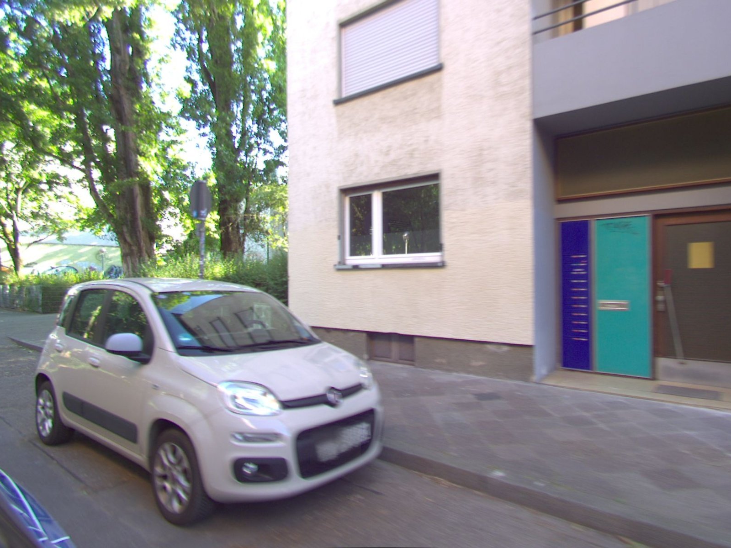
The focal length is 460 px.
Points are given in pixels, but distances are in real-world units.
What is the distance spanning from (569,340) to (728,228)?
2.24 metres

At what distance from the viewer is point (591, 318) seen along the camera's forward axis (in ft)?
19.4

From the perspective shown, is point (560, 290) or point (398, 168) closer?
point (560, 290)

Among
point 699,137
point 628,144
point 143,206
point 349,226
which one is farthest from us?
point 143,206

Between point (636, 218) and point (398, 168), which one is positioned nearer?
point (636, 218)

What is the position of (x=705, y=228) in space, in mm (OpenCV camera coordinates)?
(4000, -526, 5183)

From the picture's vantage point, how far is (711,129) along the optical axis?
5.07m

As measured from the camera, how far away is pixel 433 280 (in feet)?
21.3

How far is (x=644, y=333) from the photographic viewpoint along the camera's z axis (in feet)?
18.2

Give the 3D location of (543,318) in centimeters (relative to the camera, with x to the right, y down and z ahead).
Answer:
(225, 55, 568)

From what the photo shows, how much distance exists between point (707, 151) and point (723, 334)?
2061 millimetres

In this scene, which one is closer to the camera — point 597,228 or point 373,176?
point 597,228

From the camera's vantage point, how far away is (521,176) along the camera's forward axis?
222 inches

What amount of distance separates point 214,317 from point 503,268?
3533 mm

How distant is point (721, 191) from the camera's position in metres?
4.99

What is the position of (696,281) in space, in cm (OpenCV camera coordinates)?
(393, 8, 524)

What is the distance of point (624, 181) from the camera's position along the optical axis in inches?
222

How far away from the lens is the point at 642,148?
555 cm

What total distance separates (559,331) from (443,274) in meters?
1.77

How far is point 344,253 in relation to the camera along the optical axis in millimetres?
7754

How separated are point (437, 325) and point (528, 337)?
135 cm

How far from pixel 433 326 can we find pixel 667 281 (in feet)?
9.83

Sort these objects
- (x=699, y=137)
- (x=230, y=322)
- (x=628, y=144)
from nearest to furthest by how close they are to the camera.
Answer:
(x=230, y=322), (x=699, y=137), (x=628, y=144)
